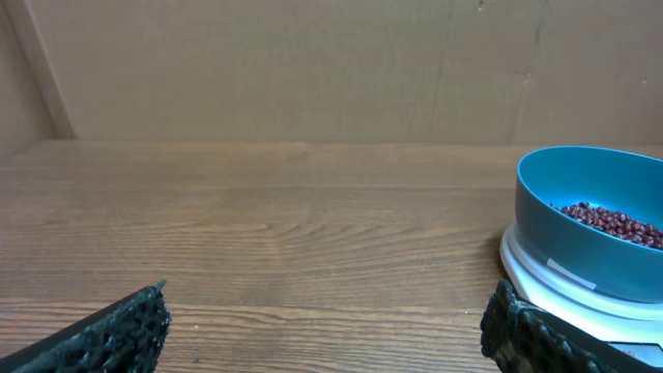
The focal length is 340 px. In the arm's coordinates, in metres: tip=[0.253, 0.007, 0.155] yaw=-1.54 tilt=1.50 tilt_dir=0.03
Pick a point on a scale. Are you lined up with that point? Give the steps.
Scale: at (623, 321)
Where the gripper would land if lowered straight down: below the picture
Gap right in the picture ≈ 0.223 m
Gap up in the picture ≈ 0.105 m
Picture right, in the arm's axes = (cos(yaw), sin(yaw)) = (cos(-1.54), sin(-1.54)) = (0.031, -1.000)
Picture up, in the arm's axes = (-sin(yaw), cos(yaw)) = (1.000, 0.031)
Move = gap right · picture right + gap up · picture up = 0.223 · (0.031, -1.000) + 0.105 · (1.000, 0.031) = (0.112, -0.220) m
Goal = tip + move = (0.253, 0.007) + (0.112, -0.220) = (0.365, -0.213) m
Length of the move = √(0.112² + (-0.220)²) = 0.247 m
Lined up (within 0.02 m)? 0.247 ≥ 0.02, so no
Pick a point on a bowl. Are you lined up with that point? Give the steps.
Bowl: at (608, 177)
Where the gripper would land if lowered straight down: below the picture
Gap right in the picture ≈ 0.281 m
Gap up in the picture ≈ 0.234 m
Picture right, in the arm's axes = (cos(yaw), sin(yaw)) = (cos(-1.54), sin(-1.54)) = (0.031, -1.000)
Picture up, in the arm's axes = (-sin(yaw), cos(yaw)) = (1.000, 0.031)
Move = gap right · picture right + gap up · picture up = 0.281 · (0.031, -1.000) + 0.234 · (1.000, 0.031) = (0.243, -0.274) m
Goal = tip + move = (0.253, 0.007) + (0.243, -0.274) = (0.496, -0.267) m
Length of the move = √(0.243² + (-0.274)²) = 0.366 m
Lined up (within 0.02 m)? 0.366 ≥ 0.02, so no
